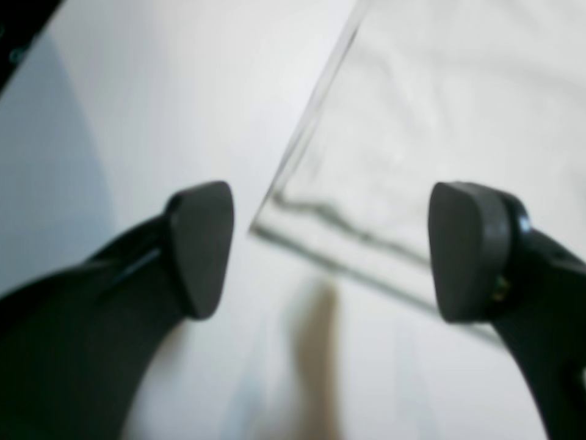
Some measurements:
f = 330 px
> Which is farther from the spot the photo was taken from, pixel (550,299) or pixel (254,93)?
pixel (254,93)
> Please report the distance between the lens and the t-shirt near (487,122). Measure in cm. Number only.
20.4
> What's the distance to pixel (176,377) from the camera position? Measure in cm. Number only.
19.2
> Where along the depth axis is pixel (258,362), counting from the camera? Measure in cm. Number only.
19.2
> How far into the scene is pixel (379,162), counting from the camera? Measure in cm. Number only.
20.1
